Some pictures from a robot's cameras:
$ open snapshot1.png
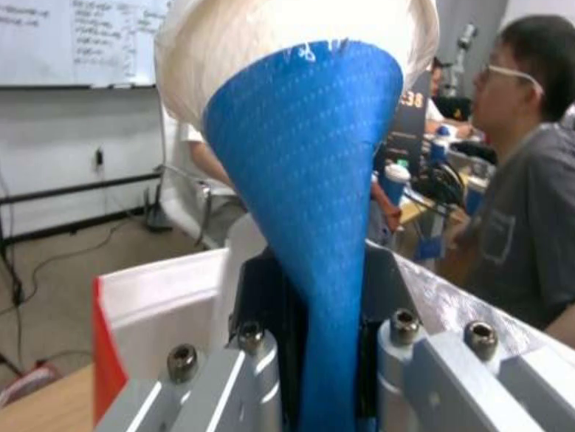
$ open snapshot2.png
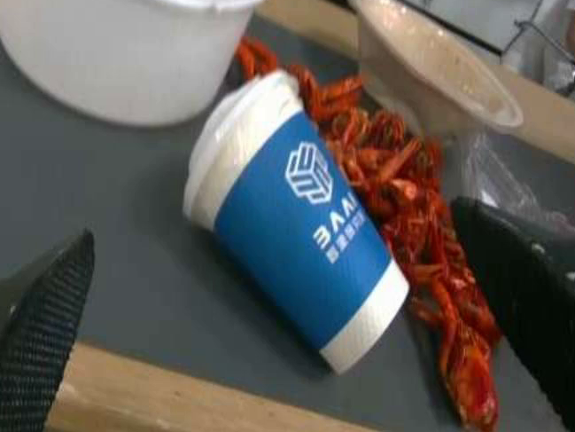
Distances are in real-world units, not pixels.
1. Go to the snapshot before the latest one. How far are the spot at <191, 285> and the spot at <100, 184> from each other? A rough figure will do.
99 in
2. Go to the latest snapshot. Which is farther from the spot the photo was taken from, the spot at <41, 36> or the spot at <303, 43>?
The spot at <303, 43>
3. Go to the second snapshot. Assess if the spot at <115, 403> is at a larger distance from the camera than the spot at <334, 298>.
No
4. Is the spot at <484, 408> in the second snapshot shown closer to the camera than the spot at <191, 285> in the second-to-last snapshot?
Yes
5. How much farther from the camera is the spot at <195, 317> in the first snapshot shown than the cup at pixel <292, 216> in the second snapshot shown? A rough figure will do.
4 in
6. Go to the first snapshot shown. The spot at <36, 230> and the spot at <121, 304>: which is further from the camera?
The spot at <36, 230>
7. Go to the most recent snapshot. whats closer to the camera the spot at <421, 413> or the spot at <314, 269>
The spot at <314, 269>
